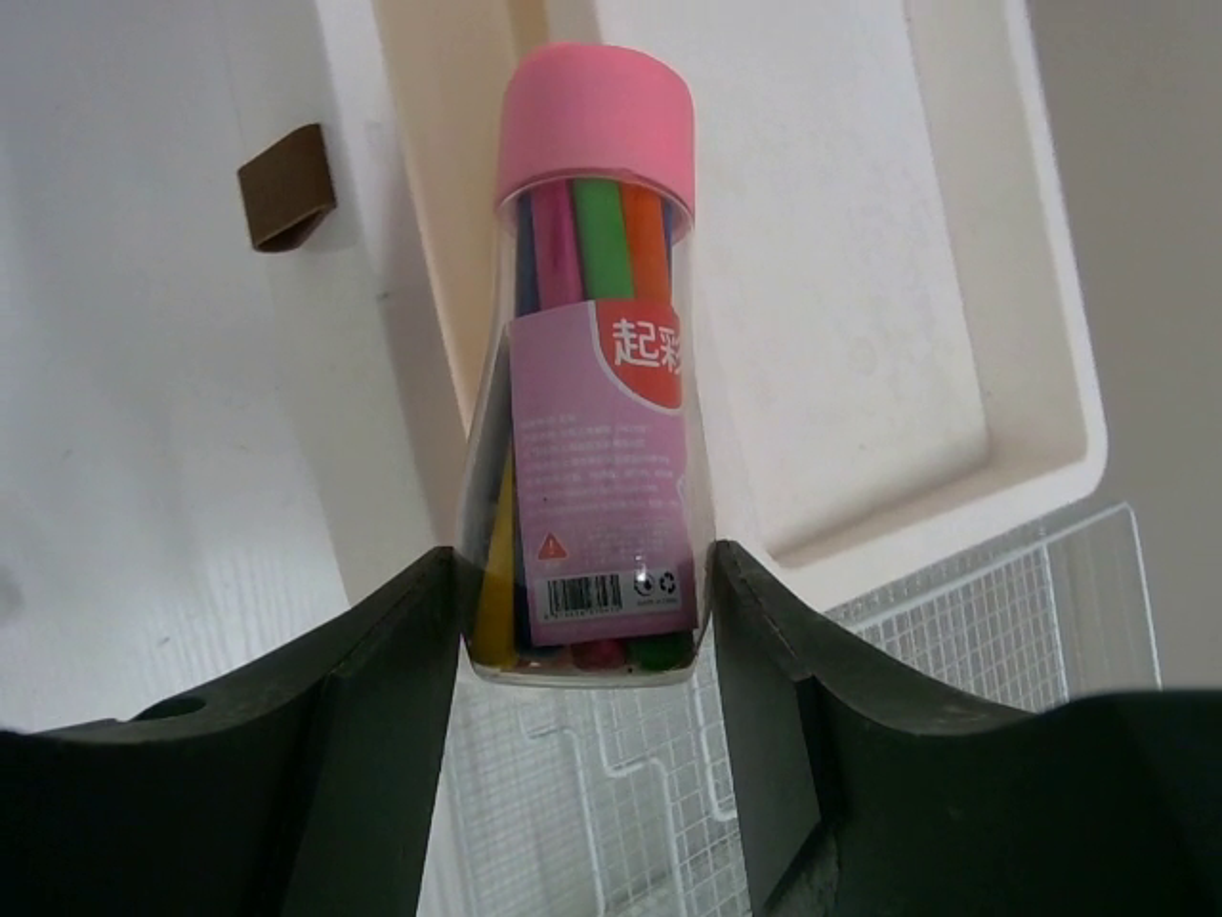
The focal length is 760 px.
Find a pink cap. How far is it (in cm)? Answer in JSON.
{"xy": [587, 109], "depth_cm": 14.2}
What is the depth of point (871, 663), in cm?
8.6
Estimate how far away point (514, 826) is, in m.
0.43
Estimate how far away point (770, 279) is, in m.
0.23
